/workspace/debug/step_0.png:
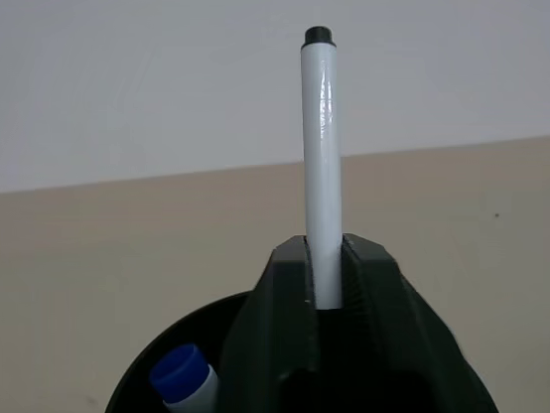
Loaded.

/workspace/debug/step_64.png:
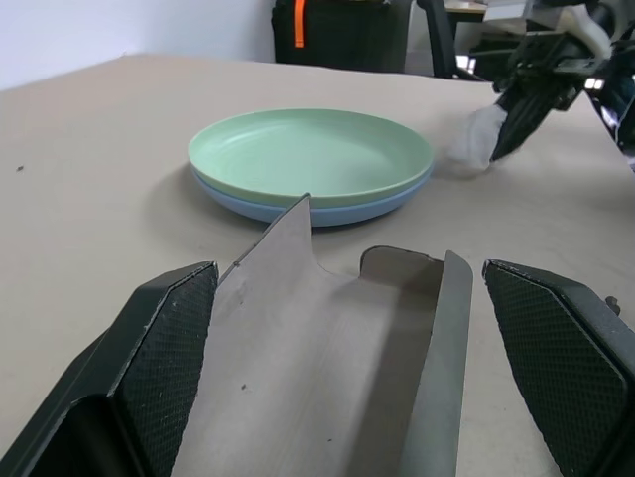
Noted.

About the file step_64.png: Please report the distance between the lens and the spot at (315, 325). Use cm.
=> Maybe 19.8 cm.
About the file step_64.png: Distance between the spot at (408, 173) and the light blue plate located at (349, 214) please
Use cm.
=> Close to 8.3 cm.
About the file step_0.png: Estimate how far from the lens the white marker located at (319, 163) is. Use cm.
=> Somewhere near 9.1 cm.
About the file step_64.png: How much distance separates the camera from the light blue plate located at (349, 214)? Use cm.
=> The depth is 25.5 cm.
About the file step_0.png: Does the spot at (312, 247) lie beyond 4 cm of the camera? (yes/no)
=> yes
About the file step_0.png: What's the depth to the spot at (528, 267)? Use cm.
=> 33.3 cm.
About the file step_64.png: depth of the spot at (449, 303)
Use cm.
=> Maybe 16.6 cm.
